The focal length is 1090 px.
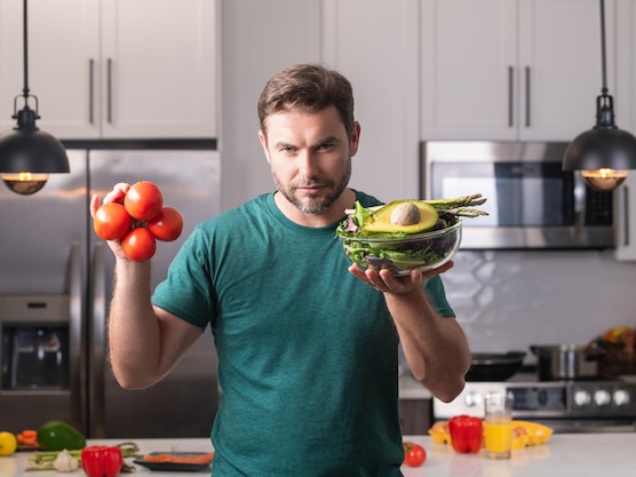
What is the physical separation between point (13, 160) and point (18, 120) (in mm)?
181

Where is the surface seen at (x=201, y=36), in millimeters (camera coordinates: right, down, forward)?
(-469, -818, 4413)

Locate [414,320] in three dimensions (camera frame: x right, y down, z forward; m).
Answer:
(0.17, 0.14, 1.88)

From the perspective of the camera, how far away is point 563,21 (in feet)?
15.5

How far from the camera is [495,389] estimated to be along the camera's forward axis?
4.44 metres

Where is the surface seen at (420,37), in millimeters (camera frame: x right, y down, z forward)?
(438, -860, 4681)

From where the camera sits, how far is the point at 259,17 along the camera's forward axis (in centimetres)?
494

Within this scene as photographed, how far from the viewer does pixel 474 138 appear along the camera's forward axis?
15.5 feet

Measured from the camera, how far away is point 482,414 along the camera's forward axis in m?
4.41

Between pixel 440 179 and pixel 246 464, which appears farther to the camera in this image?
pixel 440 179

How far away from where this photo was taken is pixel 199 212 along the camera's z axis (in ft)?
14.2

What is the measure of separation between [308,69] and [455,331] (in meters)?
0.56

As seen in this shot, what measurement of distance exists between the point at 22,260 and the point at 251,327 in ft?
8.07

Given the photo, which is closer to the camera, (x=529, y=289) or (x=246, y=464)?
(x=246, y=464)

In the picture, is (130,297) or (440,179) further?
(440,179)

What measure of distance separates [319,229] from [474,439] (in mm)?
1230

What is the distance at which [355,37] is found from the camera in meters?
4.65

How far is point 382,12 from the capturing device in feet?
15.3

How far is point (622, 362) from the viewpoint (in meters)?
4.87

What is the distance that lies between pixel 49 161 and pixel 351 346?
1.38 m

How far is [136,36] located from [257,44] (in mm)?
696
